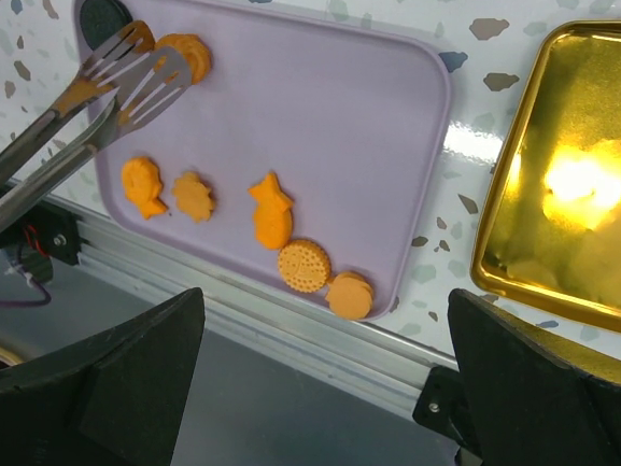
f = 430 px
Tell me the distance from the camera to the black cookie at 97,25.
about 34.1 centimeters

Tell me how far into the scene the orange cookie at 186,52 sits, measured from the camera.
about 31.1 centimeters

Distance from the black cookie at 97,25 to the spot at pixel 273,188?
about 18.8 centimeters

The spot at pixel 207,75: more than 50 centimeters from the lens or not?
no

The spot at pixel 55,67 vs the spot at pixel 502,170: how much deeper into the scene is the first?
about 13.4 centimeters

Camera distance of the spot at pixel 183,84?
about 30.5 centimeters

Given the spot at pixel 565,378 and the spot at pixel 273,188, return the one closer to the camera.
the spot at pixel 565,378

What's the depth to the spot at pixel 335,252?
about 34.9 centimeters

